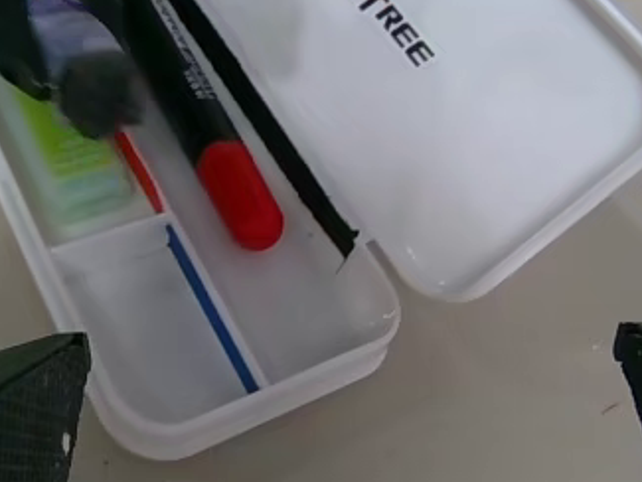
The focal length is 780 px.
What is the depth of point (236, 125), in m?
0.269
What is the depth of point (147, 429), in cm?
18.8
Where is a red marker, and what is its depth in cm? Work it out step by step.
Location: (200, 123)
Endpoints: (168, 118), (214, 92)
Size in the image = √((214 - 168)² + (118 - 92)²) = 53 px
Physical size ≈ 1.7 cm
Distance from the camera = focal length × physical size / size in the image = 780 × 1.7 / 53 = 25.0 cm
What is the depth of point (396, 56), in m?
0.237
